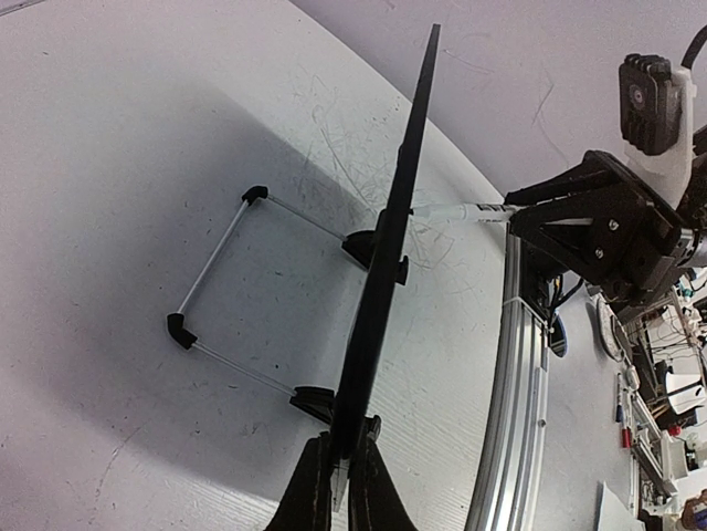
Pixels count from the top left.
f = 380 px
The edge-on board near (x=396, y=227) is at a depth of 0.090 meters.
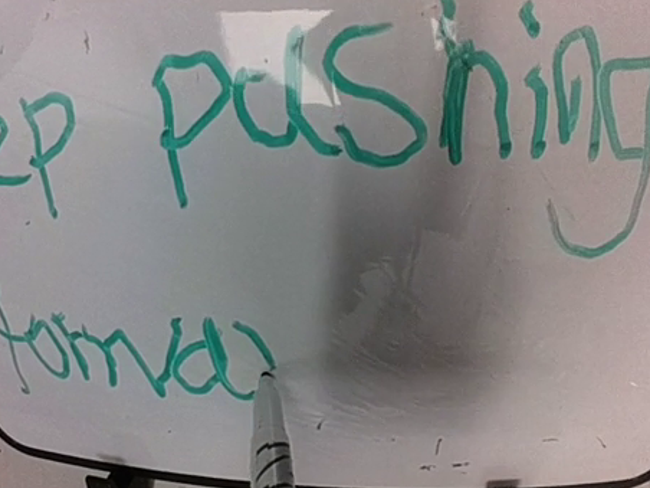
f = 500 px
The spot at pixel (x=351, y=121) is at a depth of 0.112 meters.
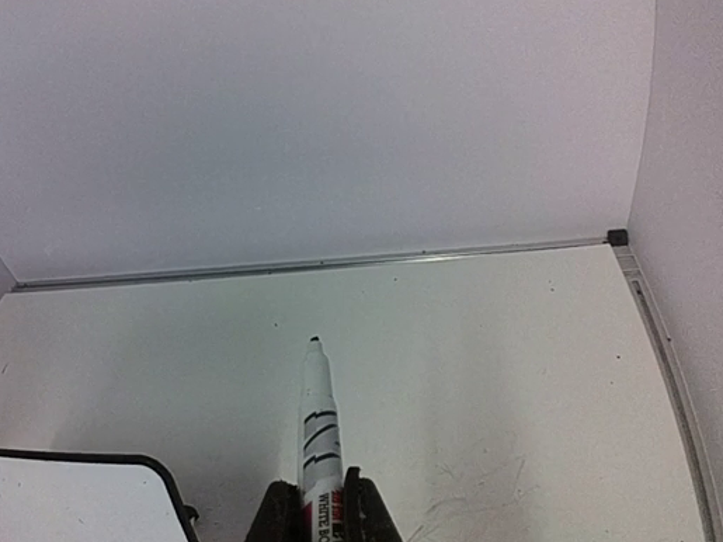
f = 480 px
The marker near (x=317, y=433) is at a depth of 0.107 meters.
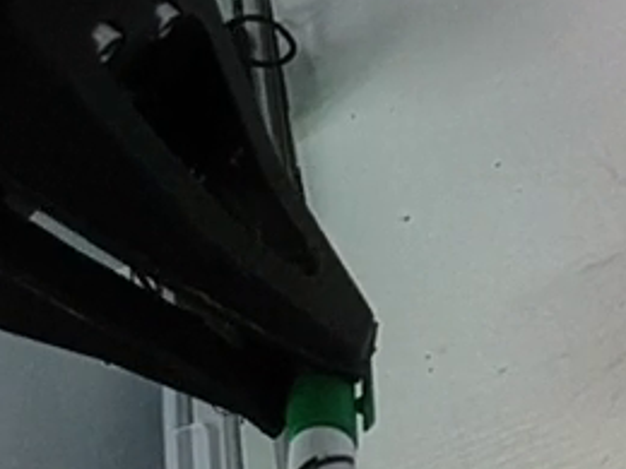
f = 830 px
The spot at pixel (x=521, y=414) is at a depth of 0.352 meters.
